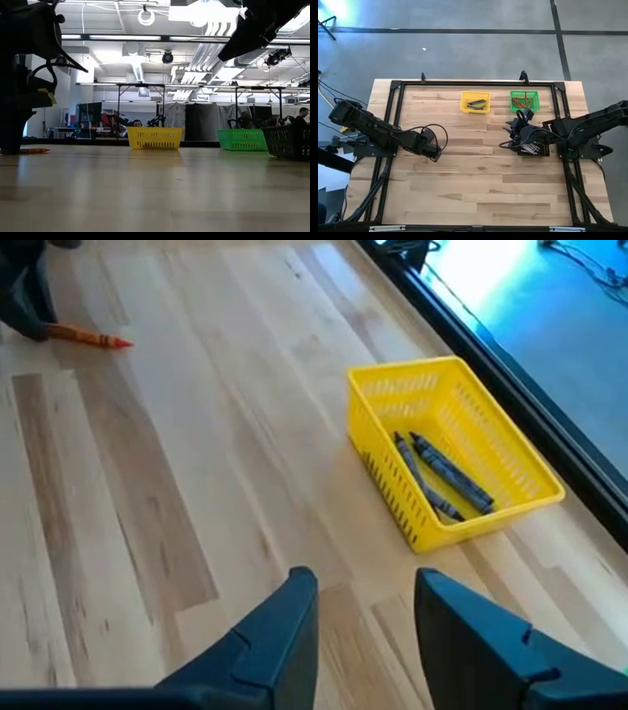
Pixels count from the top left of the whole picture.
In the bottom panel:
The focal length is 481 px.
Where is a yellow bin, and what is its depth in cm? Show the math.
Position in the image: (455, 450)
Edges: (372, 482), (502, 408)
Apparent size = sqrt((502 - 372)^2 + (482 - 408)^2) = 150 px
Physical size: about 11.9 cm
Depth = focal length * physical size / apparent size = 481 * 11.9 / 150 = 38.2 cm
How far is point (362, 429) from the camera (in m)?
0.37
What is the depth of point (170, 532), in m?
0.32
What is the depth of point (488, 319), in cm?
230.7
